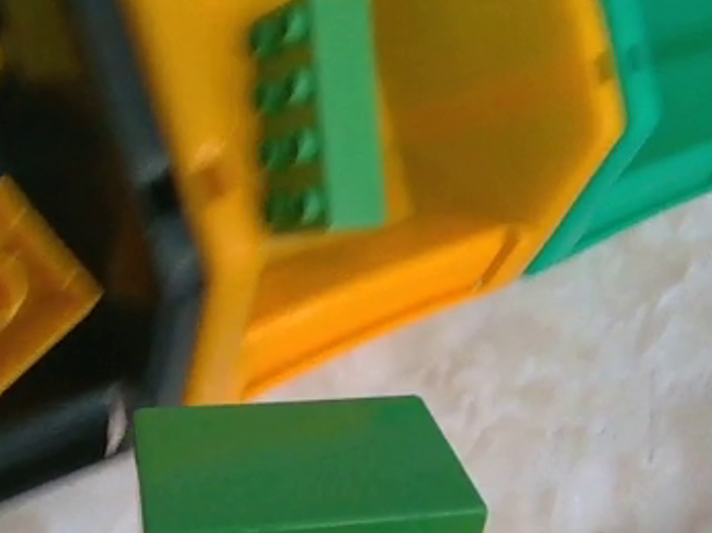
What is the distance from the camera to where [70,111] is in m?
0.150

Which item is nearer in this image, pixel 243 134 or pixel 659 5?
pixel 243 134

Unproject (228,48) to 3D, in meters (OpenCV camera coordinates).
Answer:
(-0.037, -0.062, 0.232)

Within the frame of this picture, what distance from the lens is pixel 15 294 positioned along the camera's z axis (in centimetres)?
16.0

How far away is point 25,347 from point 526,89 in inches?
5.64

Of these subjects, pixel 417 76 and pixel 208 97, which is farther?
pixel 417 76

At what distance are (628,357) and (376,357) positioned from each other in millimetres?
130

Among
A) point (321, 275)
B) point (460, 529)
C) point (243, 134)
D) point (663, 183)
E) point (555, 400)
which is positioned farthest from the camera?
point (555, 400)

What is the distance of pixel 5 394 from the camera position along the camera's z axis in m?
0.164

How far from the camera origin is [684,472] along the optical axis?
36.3cm

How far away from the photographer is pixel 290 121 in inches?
8.82

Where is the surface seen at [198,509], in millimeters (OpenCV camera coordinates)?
(-14, 22, 70)

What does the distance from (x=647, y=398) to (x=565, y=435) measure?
51mm

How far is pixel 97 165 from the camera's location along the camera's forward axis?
14.8 cm

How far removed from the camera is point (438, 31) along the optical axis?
0.781ft

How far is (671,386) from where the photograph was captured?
0.359m

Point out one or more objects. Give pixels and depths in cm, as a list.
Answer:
- orange container [462,255]: 22.8 cm
- green lego [302,495]: 7.3 cm

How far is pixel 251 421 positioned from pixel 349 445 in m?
0.011
